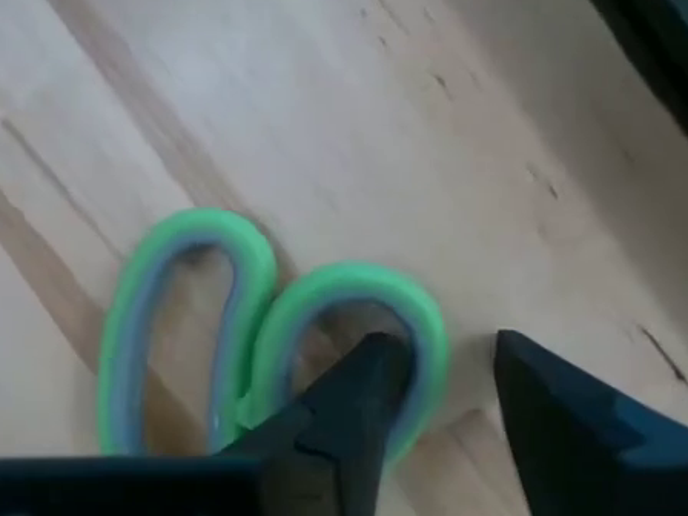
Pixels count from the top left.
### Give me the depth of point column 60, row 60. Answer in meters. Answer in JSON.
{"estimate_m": 0.121}

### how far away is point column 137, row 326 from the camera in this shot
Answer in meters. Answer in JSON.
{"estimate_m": 0.112}

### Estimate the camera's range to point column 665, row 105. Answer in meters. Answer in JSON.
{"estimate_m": 0.096}

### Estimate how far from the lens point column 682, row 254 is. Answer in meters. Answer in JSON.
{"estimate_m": 0.096}

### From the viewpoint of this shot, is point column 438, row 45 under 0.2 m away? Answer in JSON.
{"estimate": true}

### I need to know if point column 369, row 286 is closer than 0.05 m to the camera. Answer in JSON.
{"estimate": false}

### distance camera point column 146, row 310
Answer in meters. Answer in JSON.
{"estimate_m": 0.112}

